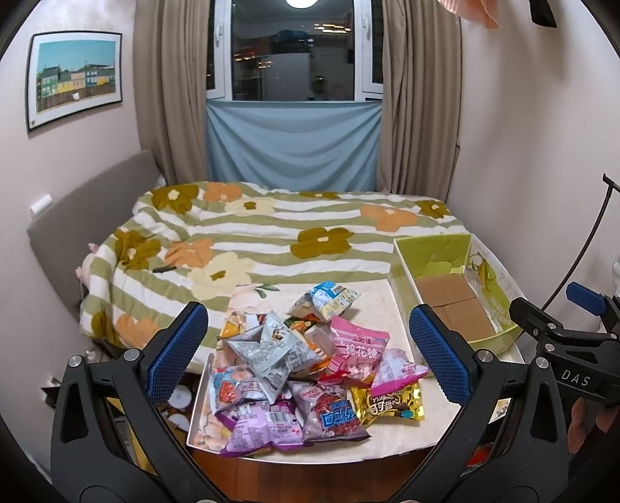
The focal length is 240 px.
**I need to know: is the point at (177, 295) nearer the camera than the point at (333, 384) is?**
no

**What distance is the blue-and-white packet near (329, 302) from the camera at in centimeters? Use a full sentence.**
From the viewpoint of this photo, the blue-and-white packet near (329, 302) is 44.4 centimetres away.

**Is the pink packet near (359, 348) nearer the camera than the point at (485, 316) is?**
yes

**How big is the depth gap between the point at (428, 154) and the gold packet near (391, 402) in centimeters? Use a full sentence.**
Along the optical axis, the point at (428, 154) is offset behind the gold packet near (391, 402) by 112.4 centimetres.

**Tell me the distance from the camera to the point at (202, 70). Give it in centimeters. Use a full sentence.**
The point at (202, 70) is at a depth of 113.9 centimetres.

